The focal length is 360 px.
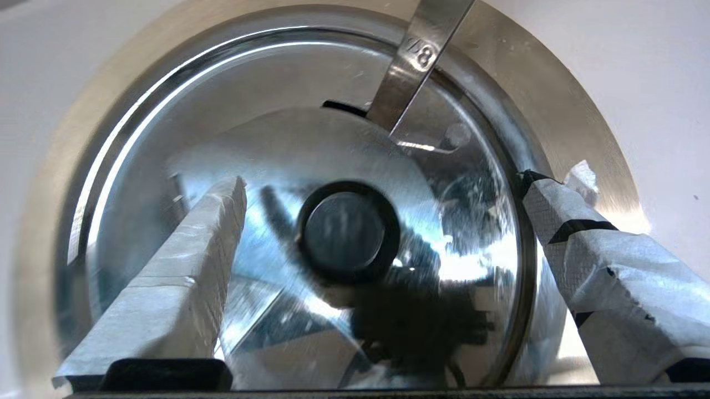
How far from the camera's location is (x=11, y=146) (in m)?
0.179

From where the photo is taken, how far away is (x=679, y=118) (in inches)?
5.31

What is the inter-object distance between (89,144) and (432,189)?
0.114m

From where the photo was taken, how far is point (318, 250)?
10.5cm

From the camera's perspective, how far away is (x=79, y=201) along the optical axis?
116mm

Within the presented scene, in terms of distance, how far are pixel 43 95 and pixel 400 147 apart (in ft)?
0.623

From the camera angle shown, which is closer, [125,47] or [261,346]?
[261,346]

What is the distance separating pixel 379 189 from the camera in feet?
0.347

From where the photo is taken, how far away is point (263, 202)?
10.9cm

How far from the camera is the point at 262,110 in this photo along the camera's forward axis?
0.392ft

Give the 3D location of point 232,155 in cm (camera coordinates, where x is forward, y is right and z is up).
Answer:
(11.4, -4.0, 1.4)

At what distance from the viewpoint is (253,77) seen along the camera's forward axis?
0.126m

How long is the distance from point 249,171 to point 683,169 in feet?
0.514

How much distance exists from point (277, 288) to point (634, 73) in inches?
6.17

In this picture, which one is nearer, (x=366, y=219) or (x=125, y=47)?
(x=366, y=219)

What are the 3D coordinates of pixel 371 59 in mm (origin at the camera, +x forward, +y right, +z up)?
(153, 6, 60)

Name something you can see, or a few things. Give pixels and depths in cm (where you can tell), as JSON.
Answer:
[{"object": "slanting ladle handle", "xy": [416, 61]}, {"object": "knob", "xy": [349, 232], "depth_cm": 10.5}]
